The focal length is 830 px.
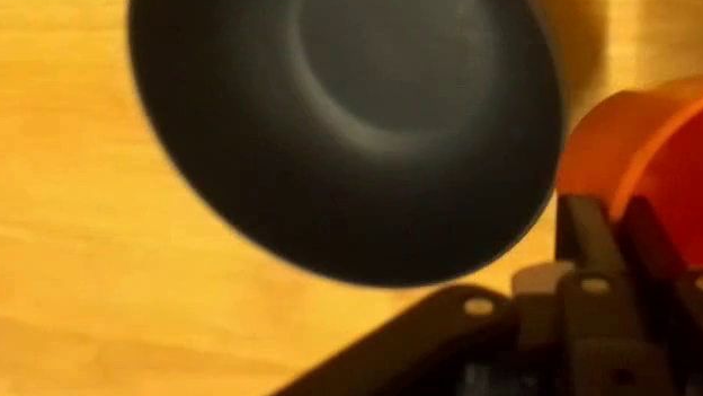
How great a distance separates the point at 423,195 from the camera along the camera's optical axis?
36.6cm

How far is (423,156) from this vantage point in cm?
37.2

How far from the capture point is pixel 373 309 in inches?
17.57

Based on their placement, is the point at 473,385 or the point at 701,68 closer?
the point at 473,385

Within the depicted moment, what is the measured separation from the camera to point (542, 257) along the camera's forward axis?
38.4cm

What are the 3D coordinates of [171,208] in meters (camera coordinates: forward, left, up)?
(0.465, 0.096, -0.005)

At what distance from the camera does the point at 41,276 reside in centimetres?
54.2

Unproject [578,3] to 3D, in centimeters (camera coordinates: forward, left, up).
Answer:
(31.5, -8.9, 7.7)

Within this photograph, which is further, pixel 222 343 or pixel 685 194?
pixel 222 343

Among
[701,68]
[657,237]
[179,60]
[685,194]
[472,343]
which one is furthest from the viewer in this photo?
[179,60]

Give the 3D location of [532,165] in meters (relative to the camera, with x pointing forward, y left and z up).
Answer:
(0.310, -0.069, 0.012)

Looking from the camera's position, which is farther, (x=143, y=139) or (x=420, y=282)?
(x=143, y=139)

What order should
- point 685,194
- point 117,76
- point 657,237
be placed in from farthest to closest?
point 117,76, point 685,194, point 657,237

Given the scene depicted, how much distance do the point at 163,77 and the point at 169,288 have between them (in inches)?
7.53

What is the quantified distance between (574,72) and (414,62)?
69 millimetres

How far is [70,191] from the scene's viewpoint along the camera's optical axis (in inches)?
19.30

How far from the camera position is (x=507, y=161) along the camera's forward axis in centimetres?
33.2

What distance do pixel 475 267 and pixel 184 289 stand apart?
23.0 cm

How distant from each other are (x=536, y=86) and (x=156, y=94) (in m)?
0.151

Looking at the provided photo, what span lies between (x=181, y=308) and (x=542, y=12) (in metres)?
0.325

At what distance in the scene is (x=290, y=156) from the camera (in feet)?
1.239

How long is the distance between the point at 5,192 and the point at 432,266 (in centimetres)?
29.3

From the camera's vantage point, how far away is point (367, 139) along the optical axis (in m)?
0.381
